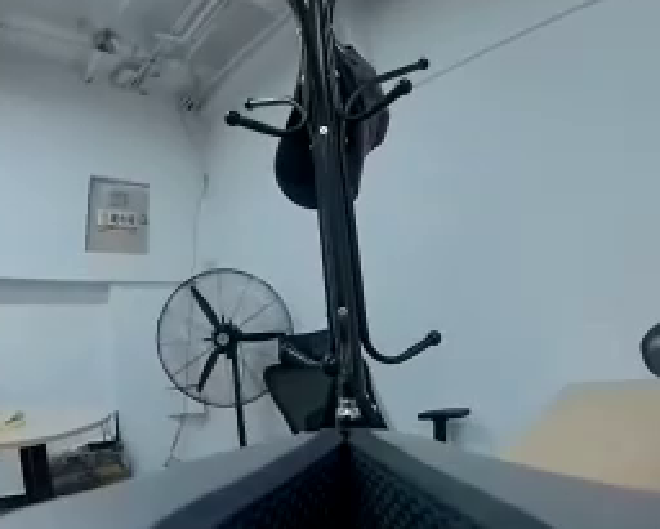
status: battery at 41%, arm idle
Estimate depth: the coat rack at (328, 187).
around 0.50 metres

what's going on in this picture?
it shows a room with pale walls, where a black stand with curved hooks rises in front of a large fan, an office chair and some light-topped tables.

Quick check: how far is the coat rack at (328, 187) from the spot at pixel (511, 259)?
around 1.12 metres

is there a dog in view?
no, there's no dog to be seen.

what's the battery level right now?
41%

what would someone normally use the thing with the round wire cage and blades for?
blowing air to cool people

